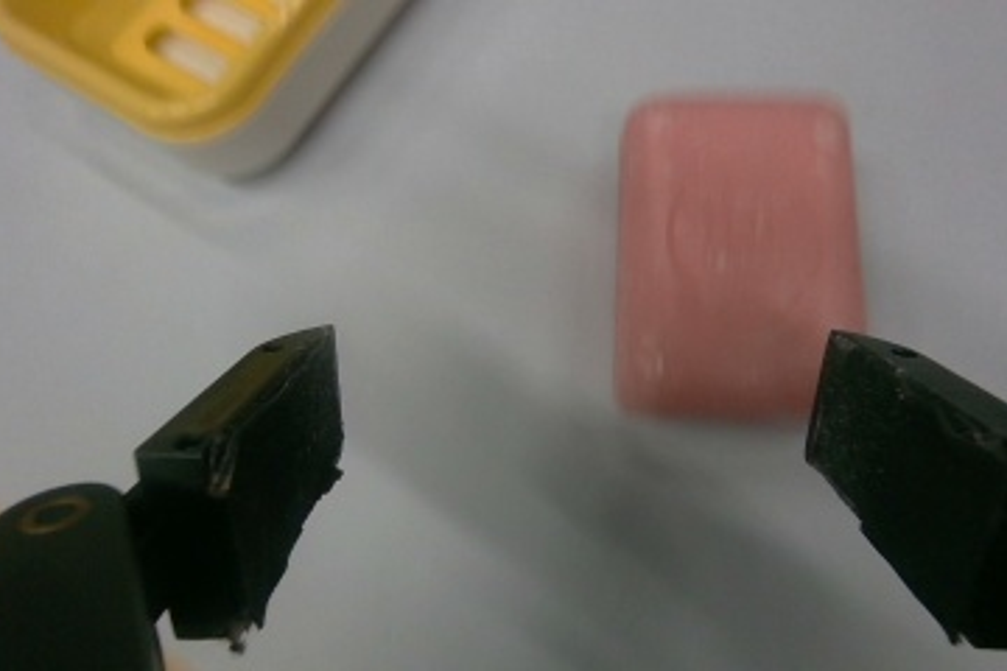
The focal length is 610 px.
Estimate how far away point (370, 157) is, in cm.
18.4
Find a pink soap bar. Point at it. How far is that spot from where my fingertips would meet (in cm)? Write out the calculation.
Where the fingertips would meet: pixel (561, 370), depth ≈ 11.2 cm
Pink soap bar: pixel (739, 264), depth ≈ 13.2 cm
Ahead = object depth - fingertip depth = 13.2 - 11.2 = 2.0 cm
Right of the fingertips ≈ 4.0 cm
Down from the fingertips ≈ -2.2 cm
Total distance = sqrt(ahead^2 + right^2 + down^2) = sqrt(2.0^2 + 4.0^2 + (-2.2)^2) = 5.0 cm
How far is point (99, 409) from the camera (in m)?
0.170
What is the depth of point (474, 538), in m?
0.151
